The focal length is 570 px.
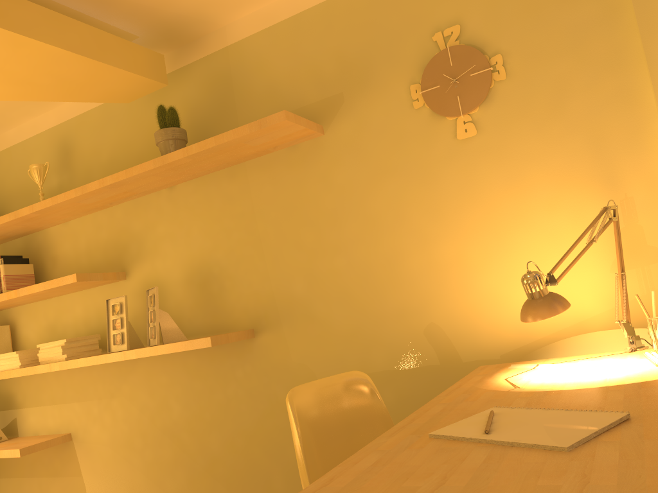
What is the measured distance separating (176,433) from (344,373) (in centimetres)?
129

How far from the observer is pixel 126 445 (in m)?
2.95

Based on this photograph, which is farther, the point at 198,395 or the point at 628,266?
the point at 198,395

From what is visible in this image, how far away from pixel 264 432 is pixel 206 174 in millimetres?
1228

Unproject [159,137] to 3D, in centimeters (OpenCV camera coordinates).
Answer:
(-76, -49, 254)

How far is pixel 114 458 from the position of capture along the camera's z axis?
9.81 feet

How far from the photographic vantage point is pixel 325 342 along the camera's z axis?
2405 mm

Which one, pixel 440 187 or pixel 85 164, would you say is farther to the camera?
pixel 85 164

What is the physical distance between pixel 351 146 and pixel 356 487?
1.67 meters

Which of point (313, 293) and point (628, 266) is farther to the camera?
point (313, 293)

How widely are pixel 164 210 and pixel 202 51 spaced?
80cm

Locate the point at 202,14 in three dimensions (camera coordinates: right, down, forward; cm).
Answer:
(-57, -104, 256)

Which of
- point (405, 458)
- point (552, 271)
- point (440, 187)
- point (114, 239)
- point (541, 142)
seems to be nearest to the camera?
point (405, 458)

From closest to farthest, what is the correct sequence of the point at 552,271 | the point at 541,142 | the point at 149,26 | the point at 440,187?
the point at 552,271 < the point at 541,142 < the point at 440,187 < the point at 149,26

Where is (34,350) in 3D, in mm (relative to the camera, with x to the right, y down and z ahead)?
(-1566, 551, 3028)

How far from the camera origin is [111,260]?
302 cm

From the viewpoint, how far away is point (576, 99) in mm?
1959

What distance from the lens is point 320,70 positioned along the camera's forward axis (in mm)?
2441

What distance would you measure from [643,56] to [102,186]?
224cm

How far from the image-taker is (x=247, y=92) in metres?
2.62

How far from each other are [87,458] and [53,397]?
41 cm

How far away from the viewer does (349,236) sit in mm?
2361

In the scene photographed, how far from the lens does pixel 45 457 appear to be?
3.25 meters
